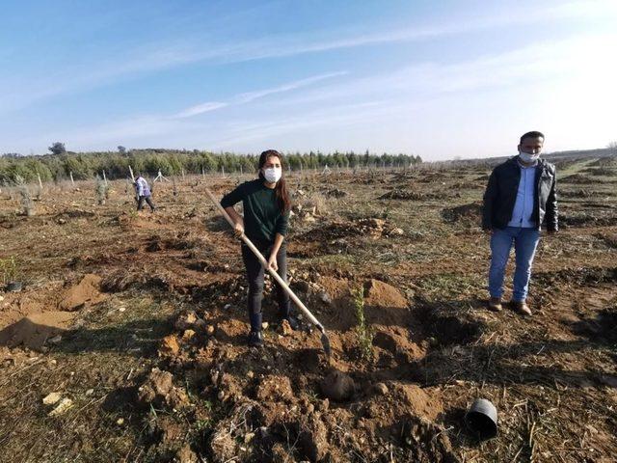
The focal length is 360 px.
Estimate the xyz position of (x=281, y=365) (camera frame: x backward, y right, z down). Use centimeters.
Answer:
(-307, -22, 113)

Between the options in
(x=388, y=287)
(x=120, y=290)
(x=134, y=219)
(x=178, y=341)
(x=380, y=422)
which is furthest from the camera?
(x=134, y=219)

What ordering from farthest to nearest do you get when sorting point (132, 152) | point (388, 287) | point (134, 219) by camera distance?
point (132, 152) → point (134, 219) → point (388, 287)

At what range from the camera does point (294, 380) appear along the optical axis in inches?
116

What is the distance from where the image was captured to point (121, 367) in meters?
3.22

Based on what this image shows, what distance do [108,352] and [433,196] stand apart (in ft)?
41.5

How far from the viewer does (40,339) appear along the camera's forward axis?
372 centimetres

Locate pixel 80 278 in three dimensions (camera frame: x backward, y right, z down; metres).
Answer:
(-5.32, -3.34, 0.68)

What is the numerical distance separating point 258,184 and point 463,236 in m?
5.84

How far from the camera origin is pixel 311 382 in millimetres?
2945

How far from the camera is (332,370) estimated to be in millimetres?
3031

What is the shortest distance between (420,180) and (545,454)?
68.7 ft

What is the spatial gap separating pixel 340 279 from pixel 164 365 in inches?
83.9

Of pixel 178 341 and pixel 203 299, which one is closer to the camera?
pixel 178 341

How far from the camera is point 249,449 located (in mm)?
2326

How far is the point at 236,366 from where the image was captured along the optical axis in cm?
296

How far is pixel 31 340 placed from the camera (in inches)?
145

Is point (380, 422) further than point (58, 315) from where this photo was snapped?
No

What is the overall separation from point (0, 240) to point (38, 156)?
60221 mm

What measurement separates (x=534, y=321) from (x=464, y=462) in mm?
2030

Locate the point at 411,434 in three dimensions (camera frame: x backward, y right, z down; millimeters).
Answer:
(-2311, 653, 1291)

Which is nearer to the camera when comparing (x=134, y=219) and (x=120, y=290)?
(x=120, y=290)

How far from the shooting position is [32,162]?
32.9 metres
